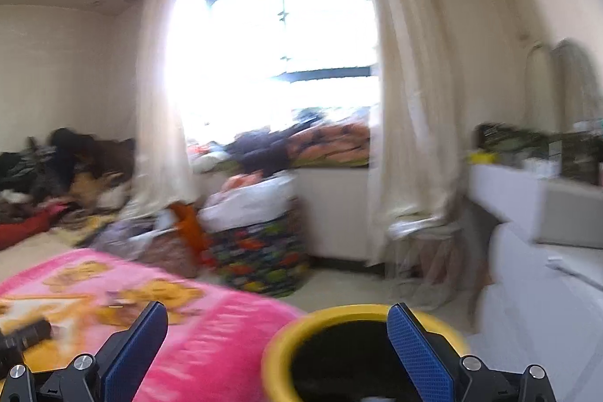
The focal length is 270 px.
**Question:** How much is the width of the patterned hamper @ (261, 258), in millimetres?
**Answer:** ~505 mm

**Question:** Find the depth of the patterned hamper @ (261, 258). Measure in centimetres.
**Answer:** ~135.1 cm

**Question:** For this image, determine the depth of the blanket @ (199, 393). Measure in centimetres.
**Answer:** ~29.7 cm

